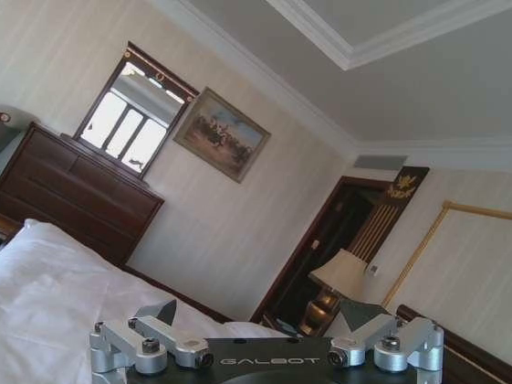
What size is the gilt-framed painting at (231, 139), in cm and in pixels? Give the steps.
Actual size ≈ 78.3 cm
Edge pixels: (189, 112), (256, 156)
Size in the image = √((256 - 189)² + (156 - 112)²) = 80 px
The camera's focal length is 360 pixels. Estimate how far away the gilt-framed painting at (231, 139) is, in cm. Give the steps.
Distance from the camera = focal length · actual size / size in the image = 360 · 78.3 / 80 = 352.4 cm
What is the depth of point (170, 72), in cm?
319.6
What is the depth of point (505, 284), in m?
1.947
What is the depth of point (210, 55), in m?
3.331
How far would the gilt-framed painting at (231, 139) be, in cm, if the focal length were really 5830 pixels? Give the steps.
Distance from the camera = focal length · actual size / size in the image = 5830 · 78.3 / 80 = 5706.1 cm
